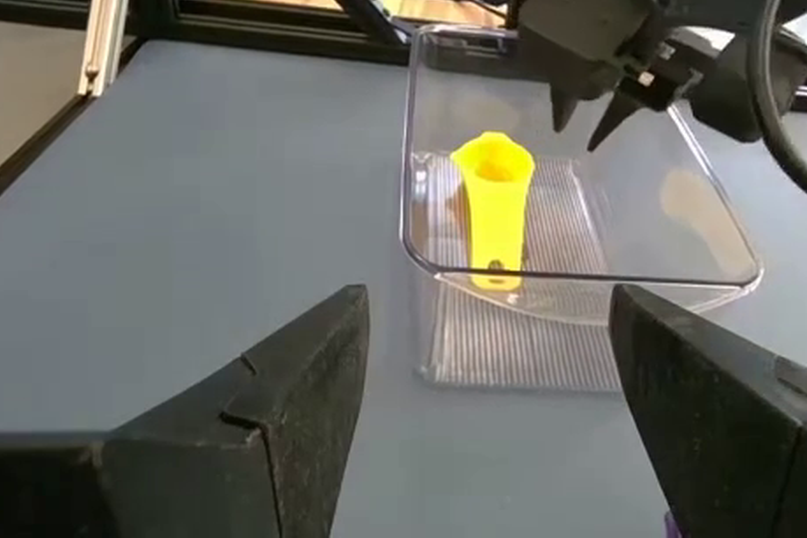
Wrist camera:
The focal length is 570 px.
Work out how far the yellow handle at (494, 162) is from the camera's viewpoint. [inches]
15.0 in
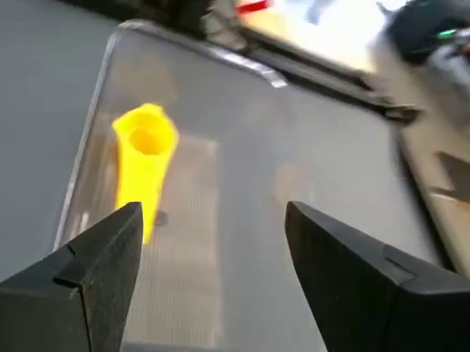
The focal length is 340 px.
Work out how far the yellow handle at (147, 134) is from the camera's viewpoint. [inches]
11.0 in
